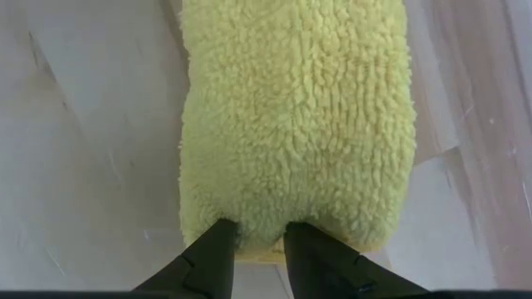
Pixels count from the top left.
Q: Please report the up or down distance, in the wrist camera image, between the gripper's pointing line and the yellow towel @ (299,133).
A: 1.4in up
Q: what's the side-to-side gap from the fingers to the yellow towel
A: 0.4in right
